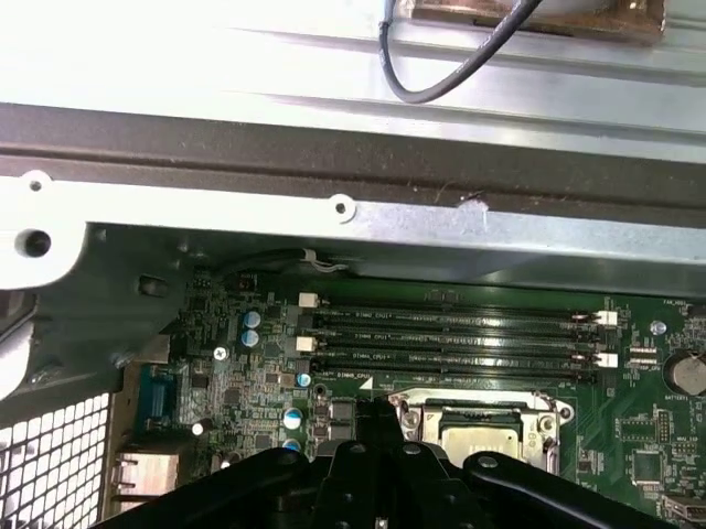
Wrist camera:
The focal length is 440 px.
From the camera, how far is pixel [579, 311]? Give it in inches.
9.0 in

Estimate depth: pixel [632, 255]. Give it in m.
0.079 m

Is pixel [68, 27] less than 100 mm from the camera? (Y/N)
N

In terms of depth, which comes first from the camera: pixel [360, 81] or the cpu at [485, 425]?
the cpu at [485, 425]

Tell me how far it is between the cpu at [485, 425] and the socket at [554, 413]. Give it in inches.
1.5 in

